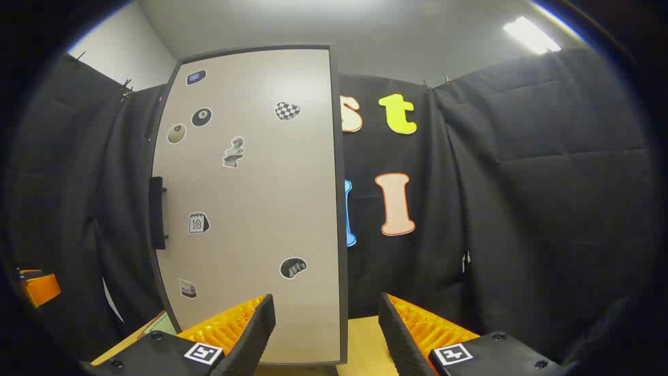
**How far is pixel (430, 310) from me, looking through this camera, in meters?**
~0.706 meters

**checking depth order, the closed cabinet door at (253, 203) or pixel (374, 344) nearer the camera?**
the closed cabinet door at (253, 203)

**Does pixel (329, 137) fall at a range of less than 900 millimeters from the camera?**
yes

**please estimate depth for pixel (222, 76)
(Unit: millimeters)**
~367 millimeters

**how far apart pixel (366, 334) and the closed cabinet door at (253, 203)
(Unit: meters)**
~0.605 meters

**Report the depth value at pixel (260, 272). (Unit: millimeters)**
~345 millimeters

